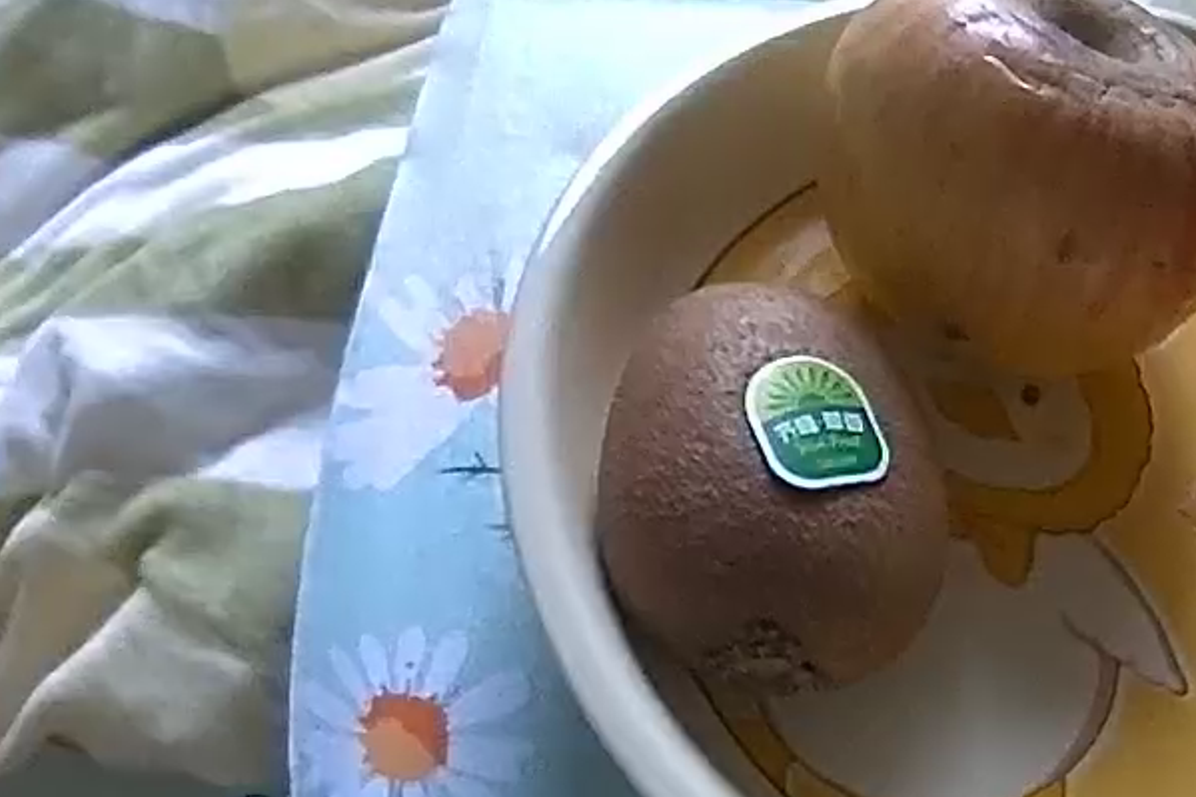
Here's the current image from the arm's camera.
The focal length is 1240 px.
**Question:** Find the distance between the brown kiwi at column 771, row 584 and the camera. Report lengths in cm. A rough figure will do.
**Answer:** 16 cm

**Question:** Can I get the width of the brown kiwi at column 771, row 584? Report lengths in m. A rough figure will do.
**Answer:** 0.05 m

